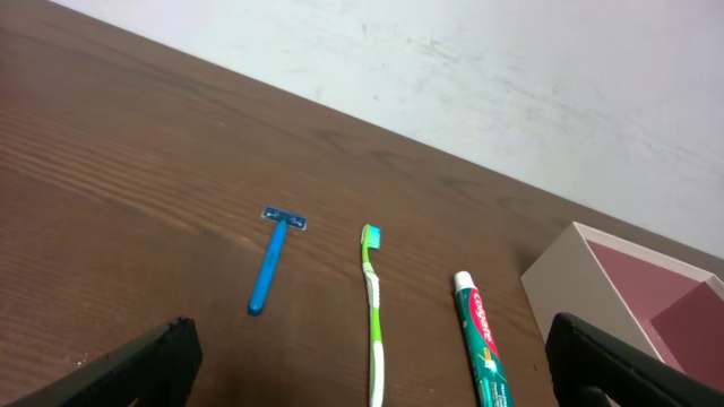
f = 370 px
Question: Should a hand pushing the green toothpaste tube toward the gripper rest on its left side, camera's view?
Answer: No

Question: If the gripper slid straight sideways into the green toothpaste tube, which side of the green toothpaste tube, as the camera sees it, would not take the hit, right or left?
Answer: Right

